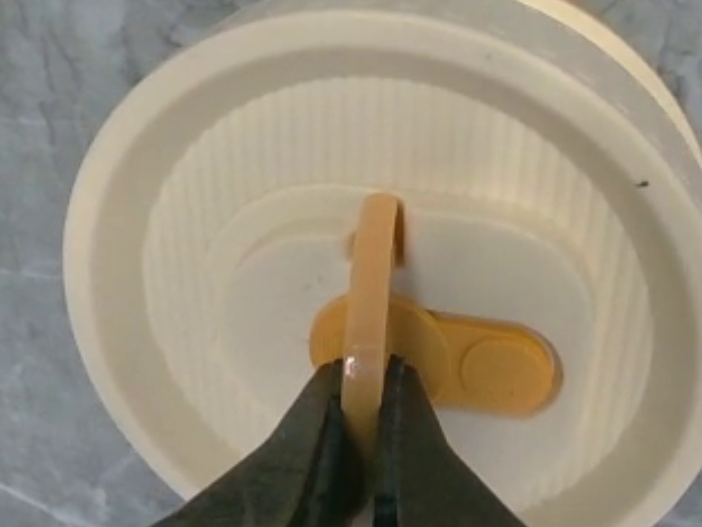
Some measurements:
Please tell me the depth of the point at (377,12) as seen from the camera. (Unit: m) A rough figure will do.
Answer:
about 0.12m
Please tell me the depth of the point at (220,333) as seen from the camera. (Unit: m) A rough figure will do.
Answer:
about 0.16m
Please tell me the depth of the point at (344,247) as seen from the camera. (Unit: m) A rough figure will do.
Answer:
about 0.14m
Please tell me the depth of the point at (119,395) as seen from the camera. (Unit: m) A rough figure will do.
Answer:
about 0.16m
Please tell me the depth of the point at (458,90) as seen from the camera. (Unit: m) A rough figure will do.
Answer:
about 0.13m
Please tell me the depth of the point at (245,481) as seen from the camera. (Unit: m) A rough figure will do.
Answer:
about 0.09m
